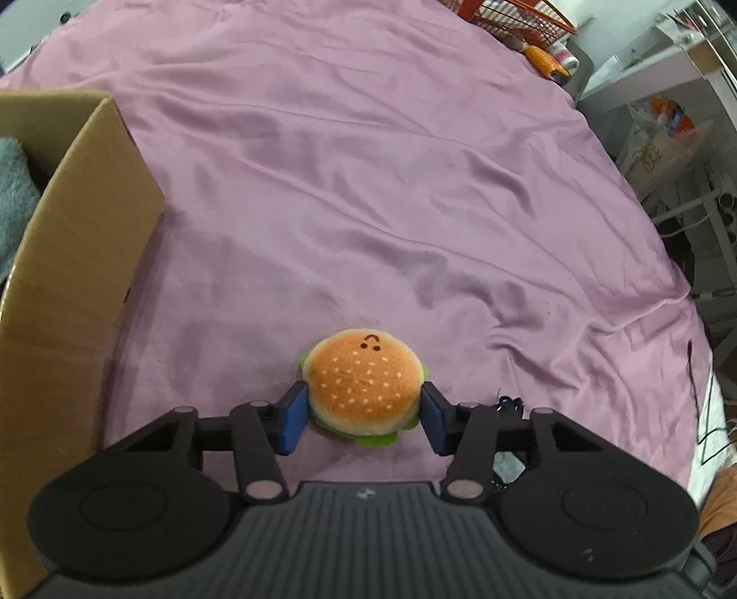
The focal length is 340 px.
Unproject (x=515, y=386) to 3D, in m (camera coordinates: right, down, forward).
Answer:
(0.091, 0.048, 0.189)

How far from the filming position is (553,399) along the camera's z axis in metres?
0.199

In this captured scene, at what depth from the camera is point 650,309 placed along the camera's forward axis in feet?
0.836

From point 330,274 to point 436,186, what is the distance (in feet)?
0.301

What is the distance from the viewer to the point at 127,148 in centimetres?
9.7

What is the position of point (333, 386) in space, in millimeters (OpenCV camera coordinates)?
(-12, 31, 130)

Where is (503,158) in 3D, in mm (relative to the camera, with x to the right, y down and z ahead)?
(106, -114, 230)

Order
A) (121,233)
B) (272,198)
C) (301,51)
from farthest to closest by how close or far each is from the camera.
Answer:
(301,51)
(272,198)
(121,233)

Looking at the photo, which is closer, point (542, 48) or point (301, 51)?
point (301, 51)

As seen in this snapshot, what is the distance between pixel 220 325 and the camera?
156mm

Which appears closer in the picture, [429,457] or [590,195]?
[429,457]

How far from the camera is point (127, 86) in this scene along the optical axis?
6.26 inches

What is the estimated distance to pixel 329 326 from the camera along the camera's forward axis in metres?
0.168

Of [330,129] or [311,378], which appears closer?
[311,378]

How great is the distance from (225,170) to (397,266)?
0.112 meters

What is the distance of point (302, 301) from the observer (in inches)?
6.58

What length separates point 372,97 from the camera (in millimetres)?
209

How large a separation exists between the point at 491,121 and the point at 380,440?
25.5 centimetres

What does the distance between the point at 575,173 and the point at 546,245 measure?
0.101m

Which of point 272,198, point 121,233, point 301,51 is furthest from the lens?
point 301,51

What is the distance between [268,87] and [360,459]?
0.758ft

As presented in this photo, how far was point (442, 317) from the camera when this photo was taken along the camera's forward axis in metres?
0.186

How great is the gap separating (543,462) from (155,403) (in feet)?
0.527
